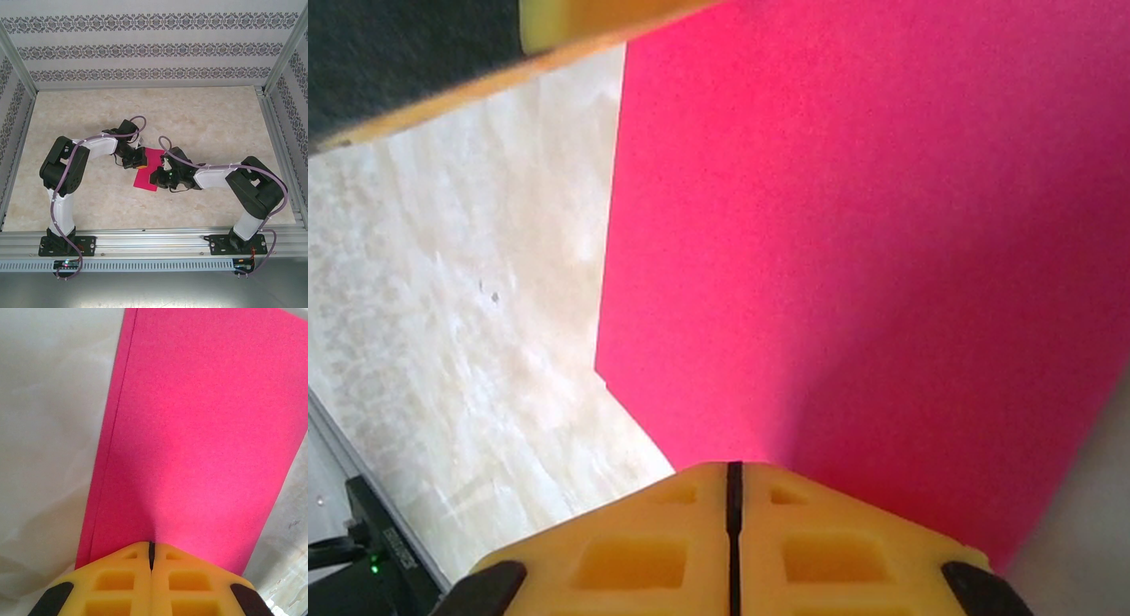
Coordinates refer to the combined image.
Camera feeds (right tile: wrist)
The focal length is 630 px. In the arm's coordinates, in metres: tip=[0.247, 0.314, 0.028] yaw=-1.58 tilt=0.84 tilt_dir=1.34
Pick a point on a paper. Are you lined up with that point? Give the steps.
Paper: at (909, 189)
Where the gripper would land, going straight down: (809, 451)
Error right in the image ~ 0.015 m
Error up in the image ~ 0.046 m
Image right, in the arm's axes = (cos(yaw), sin(yaw)) = (cos(-1.58), sin(-1.58)) = (-0.009, -1.000)
Image up, in the arm's axes = (-sin(yaw), cos(yaw)) = (1.000, -0.009)
Move = error right * image right + error up * image up = 0.015 * (-0.009, -1.000) + 0.046 * (1.000, -0.009) = (0.046, -0.015) m
Goal = tip + move = (0.247, 0.314) + (0.046, -0.015) = (0.293, 0.299) m
Distance to move = sqrt(0.046**2 + (-0.015)**2) = 0.048 m
Lined up (within 0.02 m)? 0.048 >= 0.02, so no
